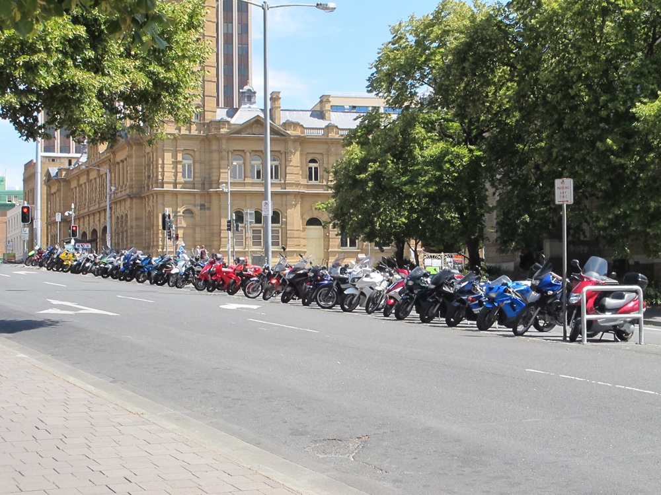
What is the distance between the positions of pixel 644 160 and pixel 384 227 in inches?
827

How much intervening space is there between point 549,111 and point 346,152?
21186 millimetres

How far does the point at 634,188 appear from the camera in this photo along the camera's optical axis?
2447 cm

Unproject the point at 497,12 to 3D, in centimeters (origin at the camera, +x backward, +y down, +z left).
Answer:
(-2953, -804, -569)

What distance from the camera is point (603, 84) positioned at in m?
25.2

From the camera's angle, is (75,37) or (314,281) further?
(314,281)

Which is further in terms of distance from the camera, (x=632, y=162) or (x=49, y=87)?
(x=632, y=162)

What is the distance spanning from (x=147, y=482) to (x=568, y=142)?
2196cm

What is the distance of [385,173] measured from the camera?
129 ft

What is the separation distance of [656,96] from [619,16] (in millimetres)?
2478

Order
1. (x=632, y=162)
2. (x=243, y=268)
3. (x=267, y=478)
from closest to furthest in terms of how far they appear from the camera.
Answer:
(x=267, y=478) → (x=632, y=162) → (x=243, y=268)

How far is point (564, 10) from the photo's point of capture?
25.1 meters

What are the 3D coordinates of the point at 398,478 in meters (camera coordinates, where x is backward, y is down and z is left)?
(-6.37, 1.70, -0.50)

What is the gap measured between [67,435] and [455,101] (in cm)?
2699

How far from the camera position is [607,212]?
2462cm

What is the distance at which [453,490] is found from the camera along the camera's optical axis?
6055mm

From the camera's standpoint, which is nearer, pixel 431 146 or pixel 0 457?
pixel 0 457

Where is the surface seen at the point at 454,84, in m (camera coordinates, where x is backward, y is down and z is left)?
(-30.16, -5.68, -4.32)

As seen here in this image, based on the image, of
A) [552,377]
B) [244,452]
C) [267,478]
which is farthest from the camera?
[552,377]

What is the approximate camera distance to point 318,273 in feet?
80.6

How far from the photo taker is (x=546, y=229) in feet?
103

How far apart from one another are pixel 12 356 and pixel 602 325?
9.76 metres

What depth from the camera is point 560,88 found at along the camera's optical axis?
85.3 feet
